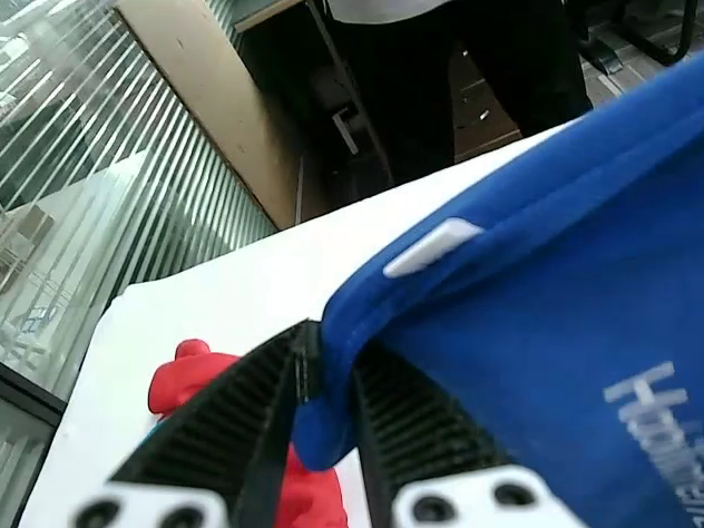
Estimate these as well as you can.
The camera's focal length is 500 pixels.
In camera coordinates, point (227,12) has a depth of 166.8 cm.
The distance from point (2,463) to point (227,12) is 153.0 cm.
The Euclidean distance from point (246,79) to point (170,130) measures 57.5 cm.
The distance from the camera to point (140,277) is 89.6 cm.
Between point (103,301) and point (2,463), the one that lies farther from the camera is point (103,301).
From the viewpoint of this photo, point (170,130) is 114.1 cm away.
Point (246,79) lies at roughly 163.0 cm from the camera.
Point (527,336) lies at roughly 12.9 cm from the camera.
